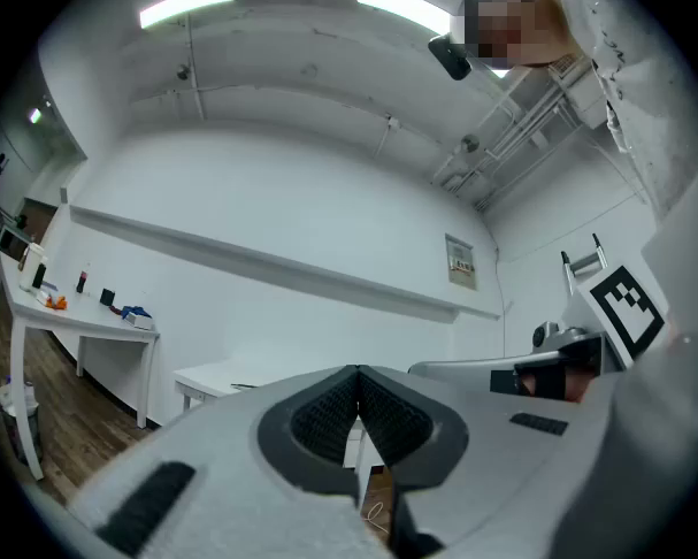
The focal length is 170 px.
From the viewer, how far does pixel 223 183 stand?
46.06 inches

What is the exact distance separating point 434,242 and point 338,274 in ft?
3.32

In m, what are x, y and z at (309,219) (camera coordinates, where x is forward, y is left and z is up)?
(1.261, 0.297, 0.457)

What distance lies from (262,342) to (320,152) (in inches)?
72.53

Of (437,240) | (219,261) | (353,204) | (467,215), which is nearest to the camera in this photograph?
(219,261)

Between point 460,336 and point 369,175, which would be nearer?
point 460,336

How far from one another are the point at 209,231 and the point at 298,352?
1.04 metres

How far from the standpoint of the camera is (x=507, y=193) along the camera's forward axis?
5.665 feet

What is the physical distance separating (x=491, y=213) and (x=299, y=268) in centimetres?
266.8

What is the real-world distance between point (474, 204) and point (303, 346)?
282.9cm

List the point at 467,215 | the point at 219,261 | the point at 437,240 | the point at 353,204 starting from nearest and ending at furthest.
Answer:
the point at 219,261
the point at 353,204
the point at 437,240
the point at 467,215

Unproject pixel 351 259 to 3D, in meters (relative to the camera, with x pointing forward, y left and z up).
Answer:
(1.239, -0.016, 0.145)

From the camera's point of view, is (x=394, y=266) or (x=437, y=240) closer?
(x=394, y=266)

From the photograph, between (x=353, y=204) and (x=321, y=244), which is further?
(x=353, y=204)

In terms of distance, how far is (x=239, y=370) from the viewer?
29.86 inches

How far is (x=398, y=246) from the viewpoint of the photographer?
140.5 centimetres

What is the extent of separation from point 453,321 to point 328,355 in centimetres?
121.9

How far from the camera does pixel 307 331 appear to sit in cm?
115.1

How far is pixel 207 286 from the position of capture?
105.0 cm

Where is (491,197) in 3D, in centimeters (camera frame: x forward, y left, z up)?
(186.4, -197.7, 115.8)

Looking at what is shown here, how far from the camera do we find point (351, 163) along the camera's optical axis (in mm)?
1631

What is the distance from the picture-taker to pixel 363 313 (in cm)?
130.2

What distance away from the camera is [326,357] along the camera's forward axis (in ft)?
3.70
